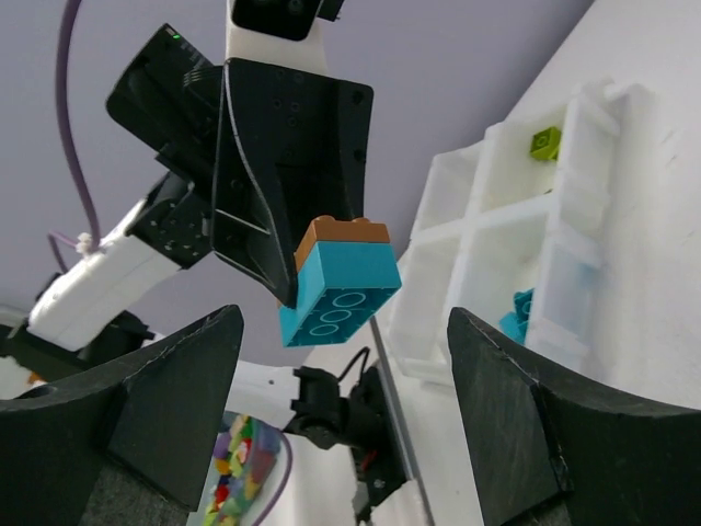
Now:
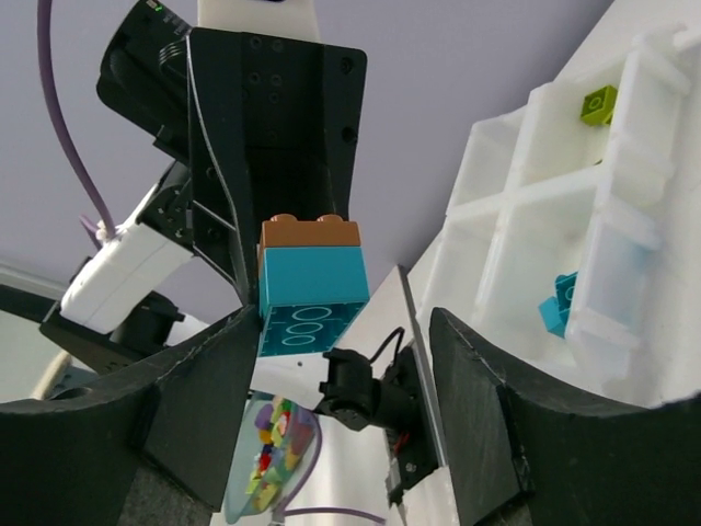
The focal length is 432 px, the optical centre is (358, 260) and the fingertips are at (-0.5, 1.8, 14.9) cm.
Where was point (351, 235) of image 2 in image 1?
[380, 233]
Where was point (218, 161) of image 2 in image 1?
[253, 172]
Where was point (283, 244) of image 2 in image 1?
[330, 239]
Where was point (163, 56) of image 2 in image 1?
[187, 79]
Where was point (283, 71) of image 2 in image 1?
[301, 100]
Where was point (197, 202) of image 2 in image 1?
[220, 210]
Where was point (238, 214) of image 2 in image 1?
[274, 217]
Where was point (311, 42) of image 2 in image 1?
[326, 76]
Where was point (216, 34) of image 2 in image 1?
[249, 64]
